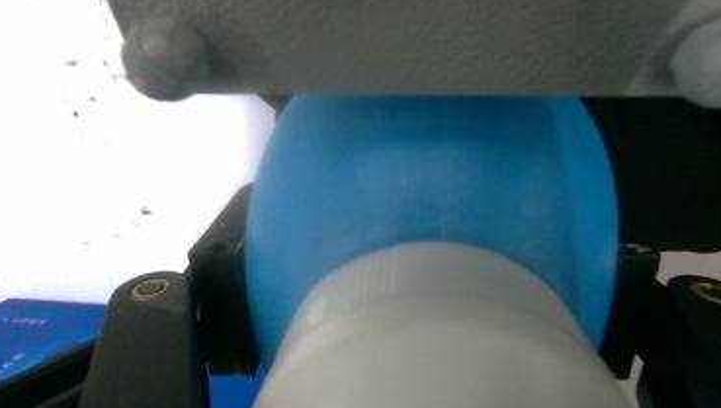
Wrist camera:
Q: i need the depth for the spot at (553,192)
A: 6.7 cm
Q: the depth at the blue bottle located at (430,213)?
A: 6.4 cm
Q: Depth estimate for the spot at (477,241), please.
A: 6.4 cm
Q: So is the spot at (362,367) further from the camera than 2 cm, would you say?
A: yes
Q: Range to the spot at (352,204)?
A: 6.7 cm
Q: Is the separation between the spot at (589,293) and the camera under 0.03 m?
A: no
